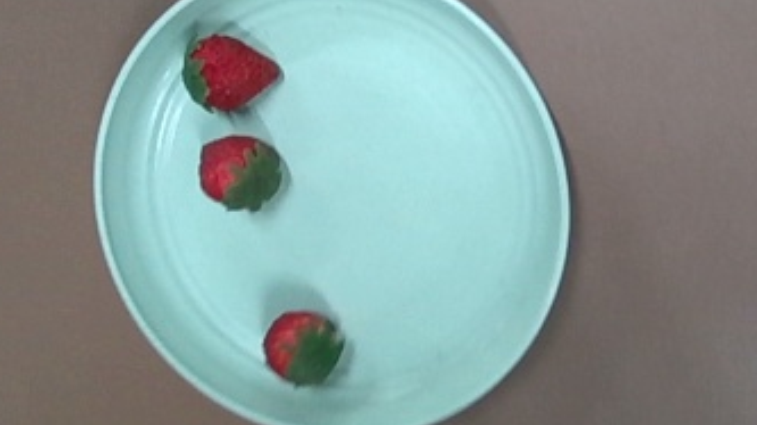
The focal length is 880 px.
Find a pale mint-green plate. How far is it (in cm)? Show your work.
Position in the image: (417, 226)
Edge pixels: (96, 197), (567, 197)
Span in the image = 567 − 96 = 471 px
True span ≈ 19.8 cm
Depth = focal length × true span ÷ span in the image = 880 × 19.8 ÷ 471 = 37.0 cm
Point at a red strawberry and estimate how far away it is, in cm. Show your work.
Position in the image: (305, 339)
Edge pixels: (268, 329), (335, 363)
Span in the image = √((335 − 268)² + (363 − 329)²) = 75 px
True span ≈ 3.1 cm
Depth = focal length × true span ÷ span in the image = 880 × 3.1 ÷ 75 = 36.4 cm
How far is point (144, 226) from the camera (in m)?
0.383
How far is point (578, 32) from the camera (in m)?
0.350
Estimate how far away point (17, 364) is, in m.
0.429
